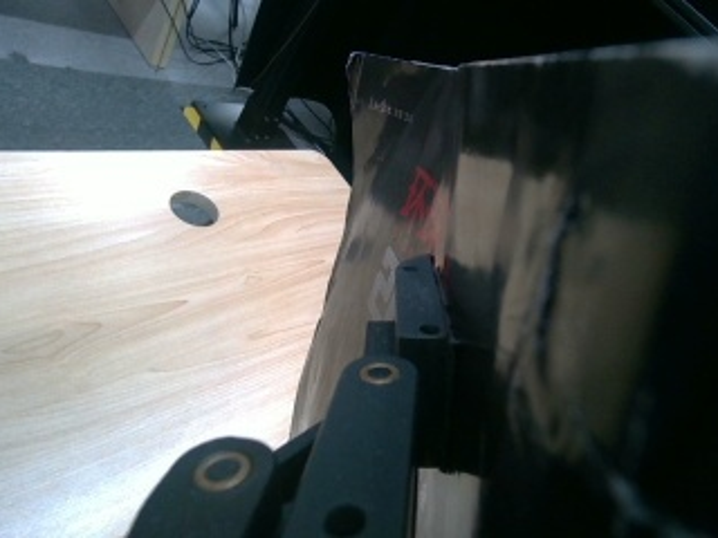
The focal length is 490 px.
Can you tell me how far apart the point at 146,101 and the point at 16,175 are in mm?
1254

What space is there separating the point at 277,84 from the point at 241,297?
50.11 inches

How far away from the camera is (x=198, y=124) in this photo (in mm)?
1625

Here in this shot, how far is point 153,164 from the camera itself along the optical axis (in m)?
0.53

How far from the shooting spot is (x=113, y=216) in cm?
46.0

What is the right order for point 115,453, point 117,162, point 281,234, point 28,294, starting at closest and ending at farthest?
1. point 115,453
2. point 28,294
3. point 117,162
4. point 281,234

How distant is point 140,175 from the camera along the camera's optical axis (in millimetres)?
509

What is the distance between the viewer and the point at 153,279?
440 millimetres

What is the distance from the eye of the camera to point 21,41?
1.43 metres

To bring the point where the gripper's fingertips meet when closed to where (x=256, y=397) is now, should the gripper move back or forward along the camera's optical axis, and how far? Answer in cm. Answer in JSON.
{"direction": "forward", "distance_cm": 30.6}

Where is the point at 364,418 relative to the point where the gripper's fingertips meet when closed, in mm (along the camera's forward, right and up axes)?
(-48, -18, -12)

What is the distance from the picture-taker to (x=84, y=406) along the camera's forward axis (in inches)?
13.66

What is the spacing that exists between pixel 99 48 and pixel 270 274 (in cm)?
148.0

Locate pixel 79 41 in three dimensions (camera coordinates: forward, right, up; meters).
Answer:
(1.571, -0.860, 0.705)

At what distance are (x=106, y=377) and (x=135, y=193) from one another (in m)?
0.20

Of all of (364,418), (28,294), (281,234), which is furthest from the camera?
(281,234)

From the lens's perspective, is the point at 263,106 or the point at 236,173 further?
the point at 263,106

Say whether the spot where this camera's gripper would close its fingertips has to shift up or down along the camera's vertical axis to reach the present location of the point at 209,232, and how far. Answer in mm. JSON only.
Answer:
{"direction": "up", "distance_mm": 45}

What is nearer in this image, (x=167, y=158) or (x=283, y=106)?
(x=167, y=158)

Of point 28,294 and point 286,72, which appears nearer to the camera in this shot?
point 28,294

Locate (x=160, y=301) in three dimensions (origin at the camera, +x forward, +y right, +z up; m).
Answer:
(0.430, -0.168, -0.028)

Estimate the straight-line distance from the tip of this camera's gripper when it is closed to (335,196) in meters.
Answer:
0.57

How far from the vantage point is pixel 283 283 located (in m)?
0.52

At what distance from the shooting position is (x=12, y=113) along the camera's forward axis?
1.26m

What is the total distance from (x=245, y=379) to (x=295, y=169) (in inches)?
12.88

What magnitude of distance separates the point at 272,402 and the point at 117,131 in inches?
49.33

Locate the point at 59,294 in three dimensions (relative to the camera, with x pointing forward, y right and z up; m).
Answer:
(0.389, -0.227, -0.020)
